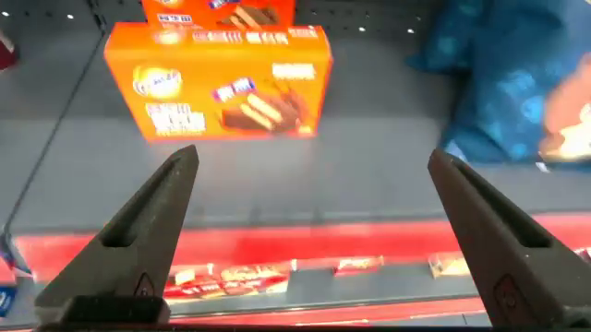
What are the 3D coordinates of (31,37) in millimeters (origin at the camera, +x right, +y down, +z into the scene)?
(-338, -163, 386)

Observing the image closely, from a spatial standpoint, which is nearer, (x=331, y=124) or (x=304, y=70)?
(x=304, y=70)

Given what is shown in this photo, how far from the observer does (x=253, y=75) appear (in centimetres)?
26.2

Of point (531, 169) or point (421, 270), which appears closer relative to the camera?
point (531, 169)

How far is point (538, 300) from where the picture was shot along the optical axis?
0.068 m

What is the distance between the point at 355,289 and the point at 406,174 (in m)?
0.439

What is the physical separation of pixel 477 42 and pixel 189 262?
36.6 cm

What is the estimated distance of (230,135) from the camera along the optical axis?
0.320 metres

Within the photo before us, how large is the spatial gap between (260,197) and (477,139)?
22.8cm

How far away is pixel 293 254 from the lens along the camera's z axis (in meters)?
0.281

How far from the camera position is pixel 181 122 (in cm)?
29.4

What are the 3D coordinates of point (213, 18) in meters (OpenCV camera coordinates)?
(-0.098, -0.176, 0.366)

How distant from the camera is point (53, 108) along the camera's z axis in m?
0.322

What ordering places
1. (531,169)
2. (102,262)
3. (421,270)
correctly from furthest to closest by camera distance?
(421,270) > (531,169) > (102,262)

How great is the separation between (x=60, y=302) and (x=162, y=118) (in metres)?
0.248

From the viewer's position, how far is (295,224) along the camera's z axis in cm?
27.1

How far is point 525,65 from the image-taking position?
10.48 inches

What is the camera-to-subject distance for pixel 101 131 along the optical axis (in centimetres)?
30.9

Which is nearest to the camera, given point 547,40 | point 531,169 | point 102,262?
point 102,262

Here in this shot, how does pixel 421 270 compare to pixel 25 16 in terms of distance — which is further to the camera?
pixel 421 270

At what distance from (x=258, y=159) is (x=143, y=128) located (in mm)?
115

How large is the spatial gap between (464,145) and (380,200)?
113mm

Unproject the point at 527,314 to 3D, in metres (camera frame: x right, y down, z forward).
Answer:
(0.056, 0.036, 0.072)
